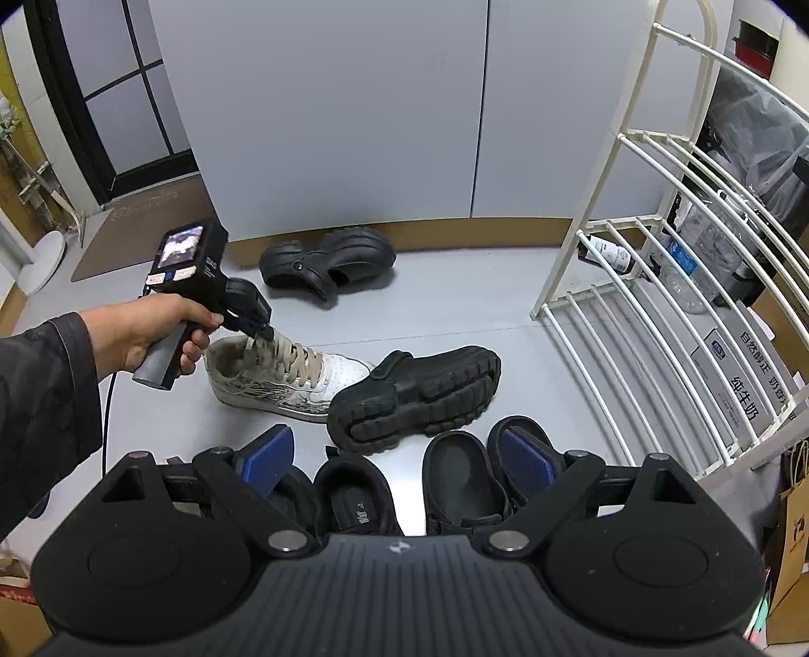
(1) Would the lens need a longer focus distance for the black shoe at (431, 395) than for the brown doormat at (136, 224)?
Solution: no
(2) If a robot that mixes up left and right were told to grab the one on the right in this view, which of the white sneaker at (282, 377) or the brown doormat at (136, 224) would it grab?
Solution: the brown doormat
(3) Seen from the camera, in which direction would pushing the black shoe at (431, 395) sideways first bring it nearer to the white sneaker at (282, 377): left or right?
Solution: left
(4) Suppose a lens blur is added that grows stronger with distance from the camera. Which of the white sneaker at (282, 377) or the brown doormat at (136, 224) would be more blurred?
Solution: the brown doormat
